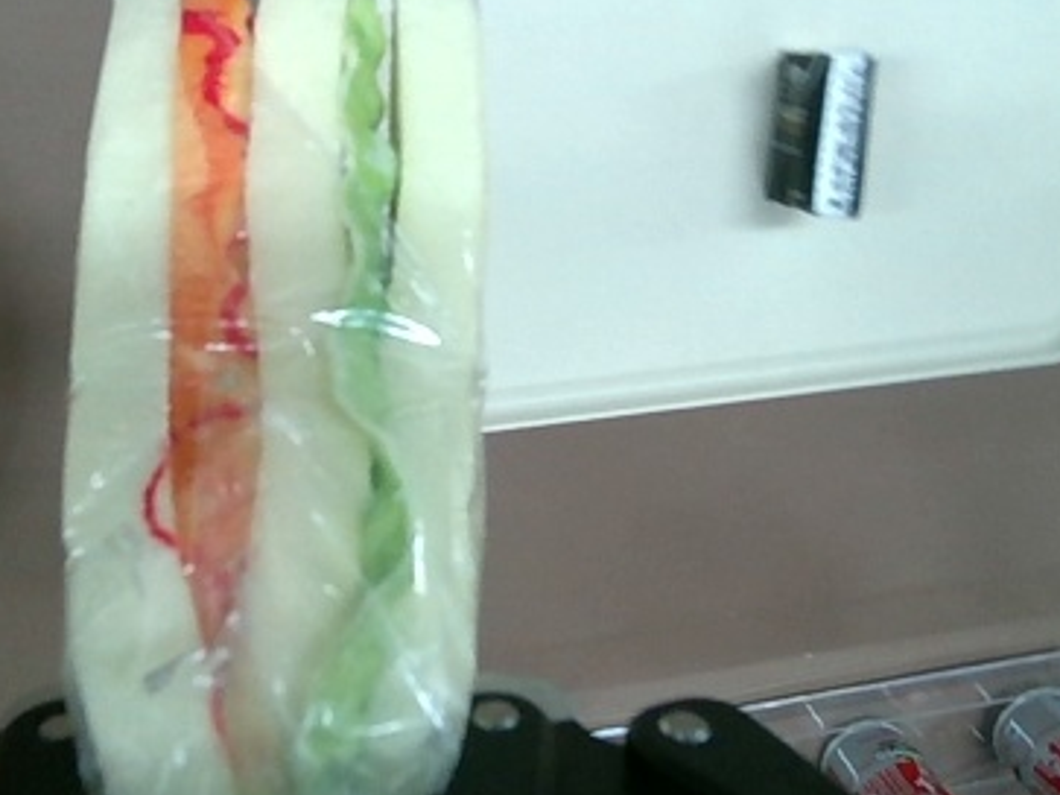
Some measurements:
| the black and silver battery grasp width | 0.042 metres |
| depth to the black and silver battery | 0.517 metres |
